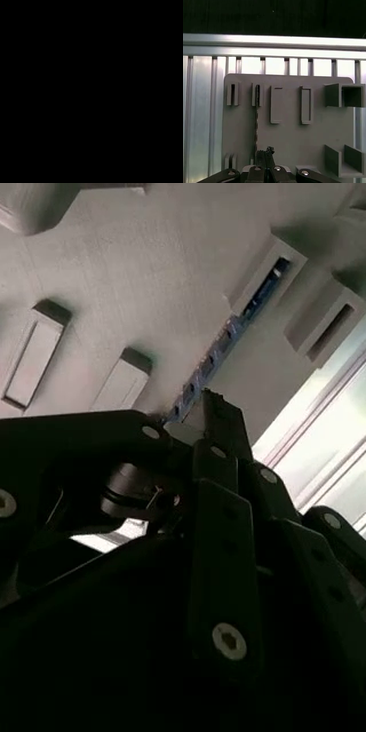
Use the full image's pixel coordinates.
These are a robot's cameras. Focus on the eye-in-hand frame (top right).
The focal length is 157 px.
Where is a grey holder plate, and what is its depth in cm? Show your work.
Position in the image: (293, 139)
Edge pixels: (222, 126), (353, 130)
Span in the image = √((353 − 222)² + (130 − 126)²) = 131 px
Actual span ≈ 20.8 cm
Depth = focal length × actual span ÷ span in the image = 157 × 20.8 ÷ 131 = 24.9 cm
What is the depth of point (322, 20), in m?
1.092
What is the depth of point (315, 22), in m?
1.089
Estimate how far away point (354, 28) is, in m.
1.100
